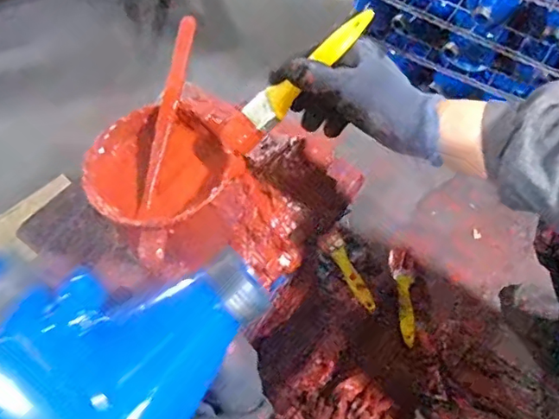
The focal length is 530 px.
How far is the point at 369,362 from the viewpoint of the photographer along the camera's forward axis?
75.1cm

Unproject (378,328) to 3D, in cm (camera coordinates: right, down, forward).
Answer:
(14.6, 17.3, 76.9)

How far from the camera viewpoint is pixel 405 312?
79.6 cm

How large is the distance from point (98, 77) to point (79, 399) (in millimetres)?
1168

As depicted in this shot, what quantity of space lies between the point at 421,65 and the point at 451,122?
477 mm

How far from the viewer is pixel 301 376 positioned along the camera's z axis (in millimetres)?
751

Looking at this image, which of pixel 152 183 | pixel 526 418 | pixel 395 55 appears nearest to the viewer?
pixel 152 183

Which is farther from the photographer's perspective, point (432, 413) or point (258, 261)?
point (432, 413)

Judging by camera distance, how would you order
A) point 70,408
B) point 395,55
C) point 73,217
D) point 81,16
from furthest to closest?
point 81,16 → point 395,55 → point 73,217 → point 70,408

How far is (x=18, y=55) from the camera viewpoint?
46.29 inches

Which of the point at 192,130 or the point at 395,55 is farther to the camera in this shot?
the point at 395,55

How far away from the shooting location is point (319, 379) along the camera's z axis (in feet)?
2.467

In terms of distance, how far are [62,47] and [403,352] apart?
0.958 m

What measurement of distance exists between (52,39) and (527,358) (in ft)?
3.663

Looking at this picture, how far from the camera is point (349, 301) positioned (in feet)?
2.544

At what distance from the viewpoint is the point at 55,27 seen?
46.16 inches

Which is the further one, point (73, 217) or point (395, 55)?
point (395, 55)

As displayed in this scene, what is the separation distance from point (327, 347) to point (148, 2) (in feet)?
2.954

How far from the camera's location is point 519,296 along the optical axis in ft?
2.608

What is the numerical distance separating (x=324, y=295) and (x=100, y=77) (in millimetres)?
776

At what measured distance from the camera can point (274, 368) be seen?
0.747m

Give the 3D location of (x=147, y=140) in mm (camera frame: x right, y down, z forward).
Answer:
(-129, -68, 530)

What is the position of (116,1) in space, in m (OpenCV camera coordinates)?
(-0.361, -0.463, 1.194)
